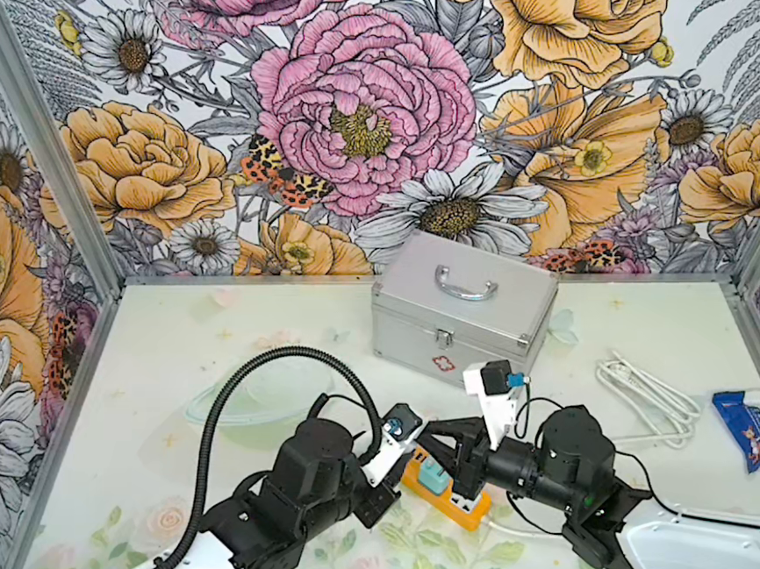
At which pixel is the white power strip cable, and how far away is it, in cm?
(669, 415), 103.1 cm
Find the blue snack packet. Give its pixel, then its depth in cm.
(750, 427), 99.6 cm
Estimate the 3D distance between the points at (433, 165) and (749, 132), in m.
0.498
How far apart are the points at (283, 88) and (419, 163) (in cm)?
24.2
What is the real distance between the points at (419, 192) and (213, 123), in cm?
34.8
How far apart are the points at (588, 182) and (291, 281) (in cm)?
56.6
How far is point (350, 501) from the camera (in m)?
0.691
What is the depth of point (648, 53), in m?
0.948
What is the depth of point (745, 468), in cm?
98.4
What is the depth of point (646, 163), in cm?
108.8
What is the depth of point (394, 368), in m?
1.104
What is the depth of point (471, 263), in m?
1.055
